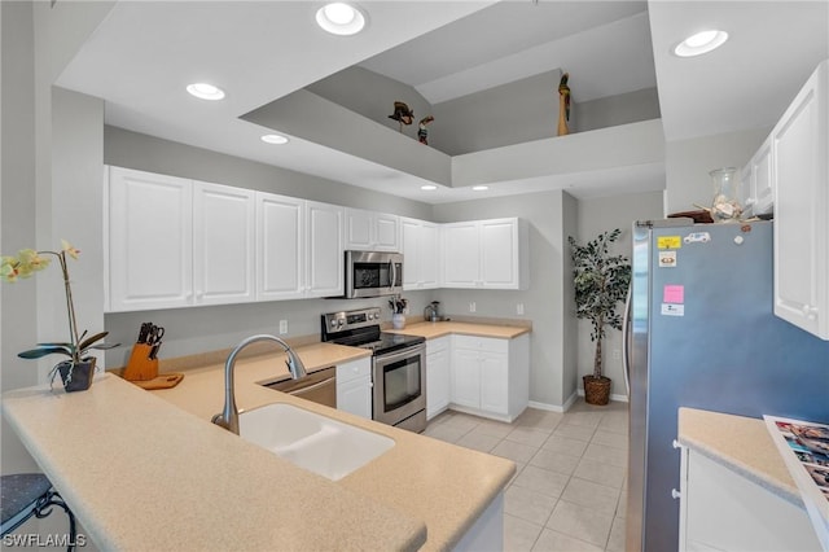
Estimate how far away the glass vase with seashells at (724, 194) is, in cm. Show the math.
Edges: (723, 168), (727, 221)
Real span ≈ 28.1 cm
Span in pixels = √((727 - 723)² + (221 - 168)²) = 53 px
Focal length ≈ 380 px
Depth = focal length · real span / span in pixels = 380 · 28.1 / 53 = 201.5 cm
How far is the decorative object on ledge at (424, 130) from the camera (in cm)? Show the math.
Edges: (430, 115), (422, 144)
Real span ≈ 32.2 cm
Span in pixels = √((430 - 422)² + (144 - 115)²) = 30 px
Depth = focal length · real span / span in pixels = 380 · 32.2 / 30 = 407.9 cm
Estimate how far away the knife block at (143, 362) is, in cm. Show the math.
Edges: (137, 342), (137, 381)
Real span ≈ 22.9 cm
Span in pixels = 381 - 342 = 39 px
Depth = focal length · real span / span in pixels = 380 · 22.9 / 39 = 223.1 cm
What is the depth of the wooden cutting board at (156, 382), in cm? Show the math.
Edges: (130, 382), (184, 376)
Real span ≈ 31.4 cm
Span in pixels = √((184 - 130)² + (382 - 376)²) = 54 px
Depth = focal length · real span / span in pixels = 380 · 31.4 / 54 = 221.0 cm
